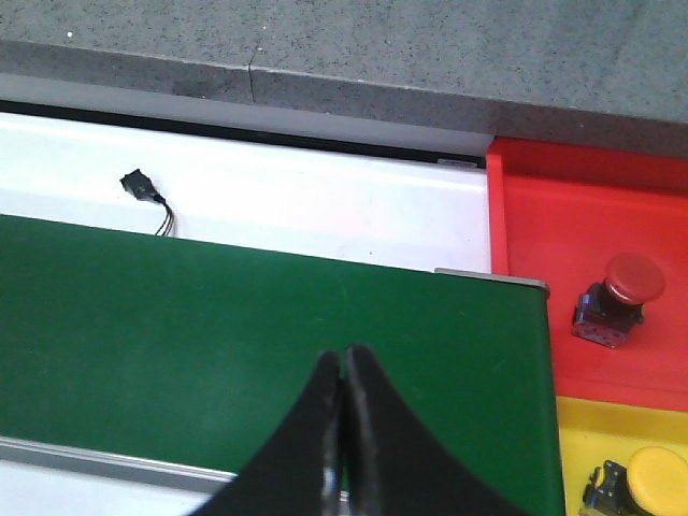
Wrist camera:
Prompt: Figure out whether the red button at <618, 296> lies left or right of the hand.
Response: Right, no doubt.

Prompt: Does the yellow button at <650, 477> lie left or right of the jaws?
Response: For the yellow button at <650, 477>, it's right.

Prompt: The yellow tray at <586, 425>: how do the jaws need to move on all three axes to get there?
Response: The move is 16.6 cm to the right, 17.2 cm down and 19.8 cm forward.

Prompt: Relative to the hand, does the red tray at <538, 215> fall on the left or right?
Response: Right, that's it.

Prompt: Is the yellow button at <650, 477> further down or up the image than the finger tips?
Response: In the image, the yellow button at <650, 477> appears further down.

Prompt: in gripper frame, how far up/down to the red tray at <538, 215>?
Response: For the arm to point straight at the red tray at <538, 215>, its up/down shift in the gripper frame is 7.1 cm down.

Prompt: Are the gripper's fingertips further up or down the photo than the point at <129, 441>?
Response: The gripper's fingertips are further up in the photo.

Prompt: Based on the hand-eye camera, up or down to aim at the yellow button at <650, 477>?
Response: Nudge it down.

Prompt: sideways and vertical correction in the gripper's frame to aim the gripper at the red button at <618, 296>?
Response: The alignment correction needed for the red button at <618, 296> in gripper coordinates is 18.5 cm to the right and 8.5 cm down.

